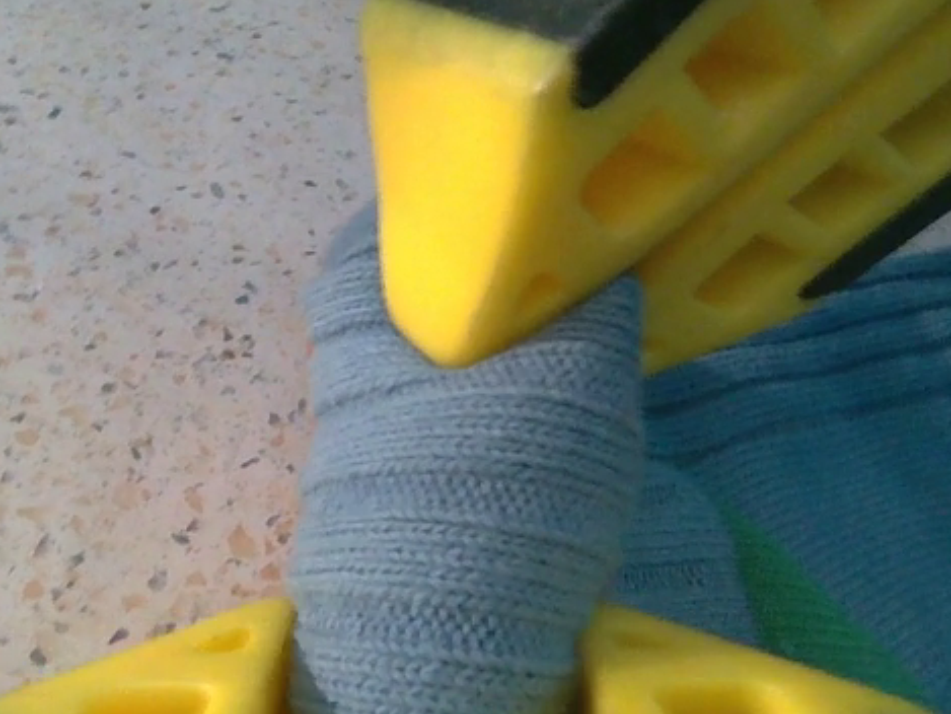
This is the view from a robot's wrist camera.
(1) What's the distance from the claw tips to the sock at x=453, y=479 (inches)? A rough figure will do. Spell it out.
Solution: One inch
